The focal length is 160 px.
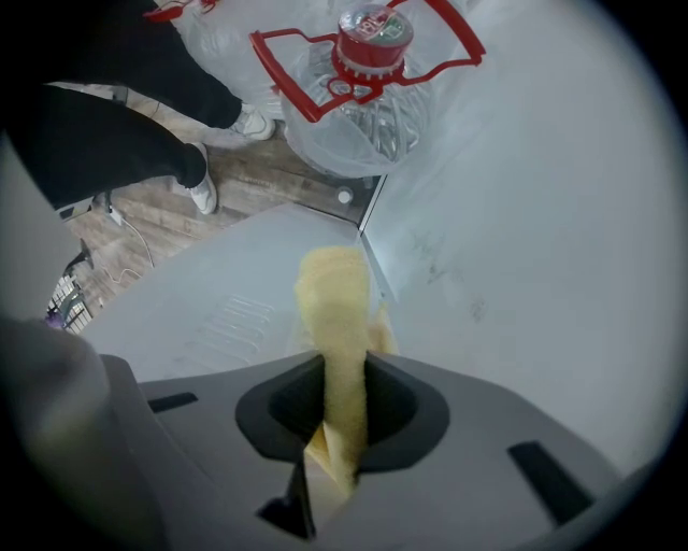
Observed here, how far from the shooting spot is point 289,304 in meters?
0.152

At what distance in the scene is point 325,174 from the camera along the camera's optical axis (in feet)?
1.718

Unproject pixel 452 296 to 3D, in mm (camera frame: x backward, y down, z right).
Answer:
(-133, 21, 98)

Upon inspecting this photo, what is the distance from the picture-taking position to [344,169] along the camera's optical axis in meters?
0.246

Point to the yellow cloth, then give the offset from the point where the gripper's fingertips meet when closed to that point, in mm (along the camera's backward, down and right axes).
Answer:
(333, 301), offset (0, -34, -2)

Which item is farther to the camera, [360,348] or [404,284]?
[404,284]

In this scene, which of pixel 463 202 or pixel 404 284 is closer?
pixel 463 202

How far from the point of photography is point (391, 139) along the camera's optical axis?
0.175 metres

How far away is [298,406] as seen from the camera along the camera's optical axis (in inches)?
2.67

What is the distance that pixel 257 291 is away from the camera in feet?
0.488

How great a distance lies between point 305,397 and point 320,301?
5.9cm

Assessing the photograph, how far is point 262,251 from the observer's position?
0.213m

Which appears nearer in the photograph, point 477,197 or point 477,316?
point 477,316

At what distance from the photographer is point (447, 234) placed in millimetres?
160

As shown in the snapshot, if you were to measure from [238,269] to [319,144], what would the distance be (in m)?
0.195

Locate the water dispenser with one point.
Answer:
(205,312)

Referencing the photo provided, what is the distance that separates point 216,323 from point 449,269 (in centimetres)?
21.3

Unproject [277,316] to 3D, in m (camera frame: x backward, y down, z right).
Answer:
(-0.133, 0.038, -0.061)

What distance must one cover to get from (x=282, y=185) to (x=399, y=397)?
665 millimetres
